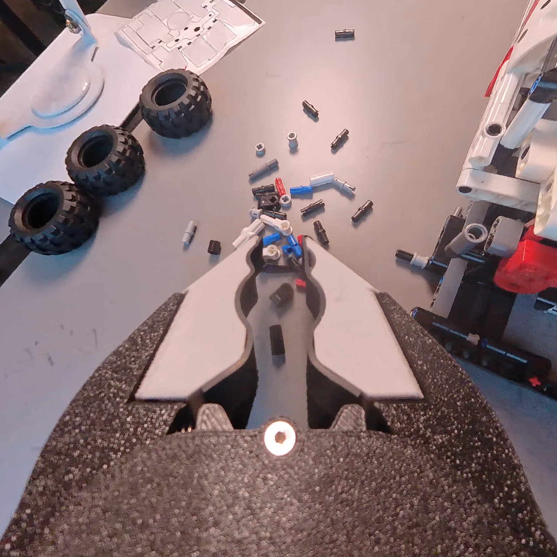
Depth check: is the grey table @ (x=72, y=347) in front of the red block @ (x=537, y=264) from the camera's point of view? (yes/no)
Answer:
No.
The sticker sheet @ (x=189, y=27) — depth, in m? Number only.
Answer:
0.257
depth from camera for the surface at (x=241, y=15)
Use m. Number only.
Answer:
0.248
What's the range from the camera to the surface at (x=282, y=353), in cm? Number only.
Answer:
15.1
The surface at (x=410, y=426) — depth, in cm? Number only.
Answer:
5.8
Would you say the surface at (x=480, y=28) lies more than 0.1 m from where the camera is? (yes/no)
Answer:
Yes.
